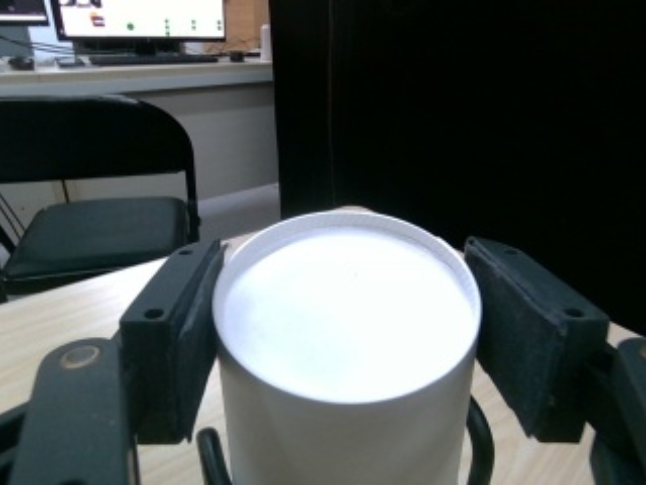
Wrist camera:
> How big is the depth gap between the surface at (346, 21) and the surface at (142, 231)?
12.5in
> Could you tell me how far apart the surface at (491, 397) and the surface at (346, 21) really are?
51.9in
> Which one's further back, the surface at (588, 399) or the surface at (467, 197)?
The surface at (467, 197)
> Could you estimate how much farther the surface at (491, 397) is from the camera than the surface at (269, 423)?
9.7in
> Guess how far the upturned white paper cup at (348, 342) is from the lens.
3.2in
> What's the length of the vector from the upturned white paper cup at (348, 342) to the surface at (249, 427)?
1.0in
